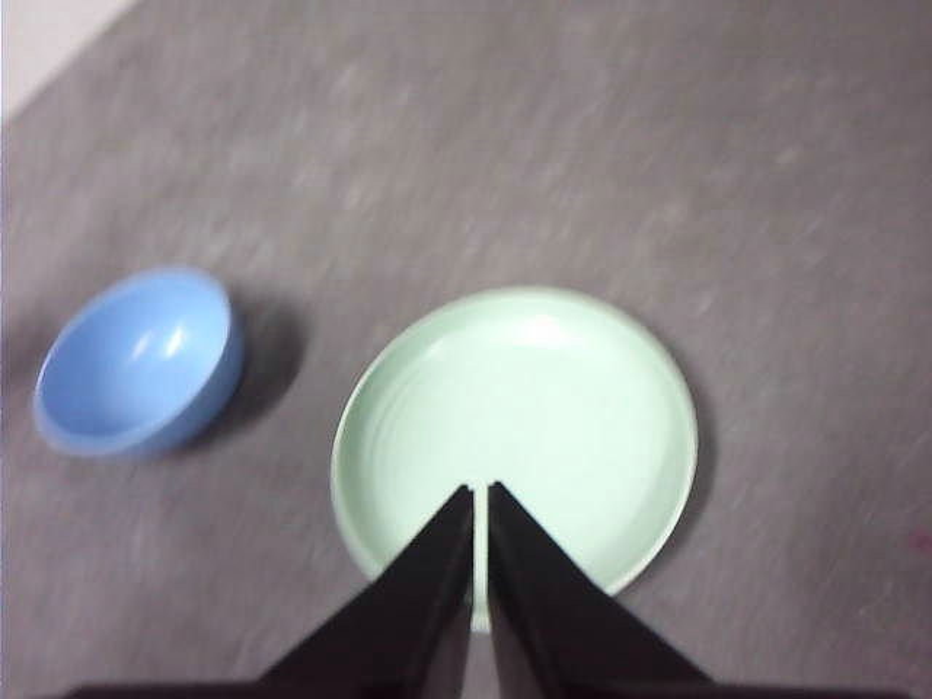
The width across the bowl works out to 134 mm.
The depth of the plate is 390 mm.
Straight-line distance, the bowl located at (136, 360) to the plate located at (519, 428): 292 mm.
